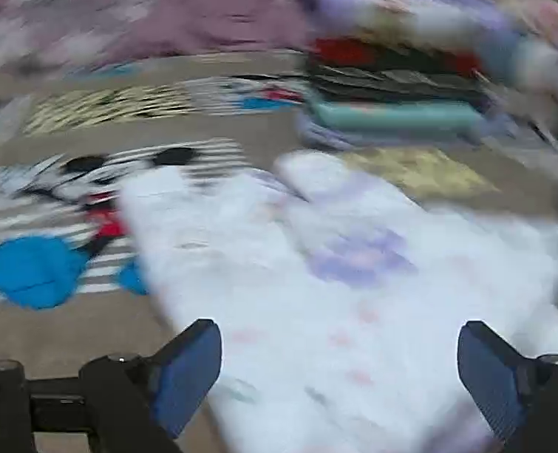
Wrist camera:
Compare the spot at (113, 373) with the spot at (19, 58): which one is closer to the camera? the spot at (113, 373)
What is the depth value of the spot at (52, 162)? around 61.7 cm
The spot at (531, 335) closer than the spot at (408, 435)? no
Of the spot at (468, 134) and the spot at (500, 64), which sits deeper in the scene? the spot at (500, 64)
